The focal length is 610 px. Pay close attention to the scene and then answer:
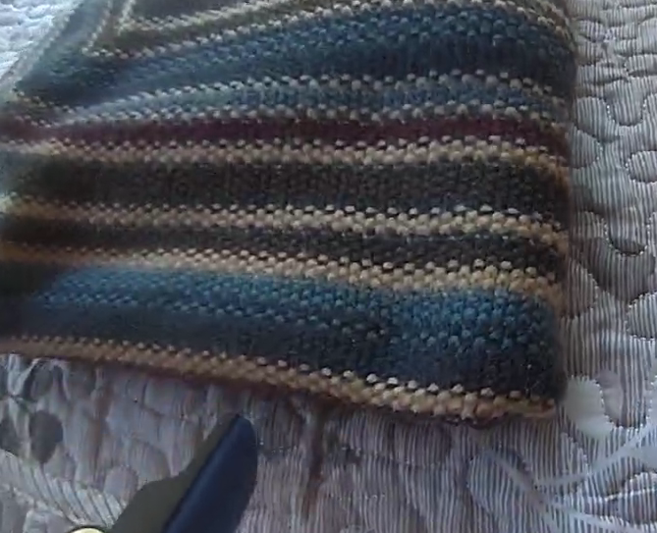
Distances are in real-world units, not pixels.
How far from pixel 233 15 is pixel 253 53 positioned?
0.034 m

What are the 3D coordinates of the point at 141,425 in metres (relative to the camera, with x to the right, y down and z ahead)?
(-0.076, 0.062, 0.226)

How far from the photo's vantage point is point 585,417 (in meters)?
0.182

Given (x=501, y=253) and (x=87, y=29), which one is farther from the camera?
(x=87, y=29)

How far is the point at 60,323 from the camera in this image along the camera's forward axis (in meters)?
0.217

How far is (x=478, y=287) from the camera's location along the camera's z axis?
0.168 m

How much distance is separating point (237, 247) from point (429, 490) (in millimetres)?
104

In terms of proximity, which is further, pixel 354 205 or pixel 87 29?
pixel 87 29

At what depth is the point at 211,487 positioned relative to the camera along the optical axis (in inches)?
3.85

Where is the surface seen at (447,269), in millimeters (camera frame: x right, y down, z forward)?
(35, 1, 175)

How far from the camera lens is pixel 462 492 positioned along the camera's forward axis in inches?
7.26

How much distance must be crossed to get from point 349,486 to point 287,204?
99 millimetres

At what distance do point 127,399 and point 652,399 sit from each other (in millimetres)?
197

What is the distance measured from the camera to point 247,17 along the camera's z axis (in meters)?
0.242

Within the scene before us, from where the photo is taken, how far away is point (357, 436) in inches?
8.07

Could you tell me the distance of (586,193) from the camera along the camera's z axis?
21.9 centimetres

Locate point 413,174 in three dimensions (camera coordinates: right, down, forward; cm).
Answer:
(2.7, -3.0, 19.3)

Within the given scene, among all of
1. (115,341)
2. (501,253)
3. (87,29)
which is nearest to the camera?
(501,253)

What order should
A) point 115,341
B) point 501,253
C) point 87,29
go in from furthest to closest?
point 87,29
point 115,341
point 501,253

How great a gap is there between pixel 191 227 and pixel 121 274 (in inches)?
1.30

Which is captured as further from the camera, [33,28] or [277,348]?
[33,28]

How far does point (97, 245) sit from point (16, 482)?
112mm

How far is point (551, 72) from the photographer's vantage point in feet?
0.651
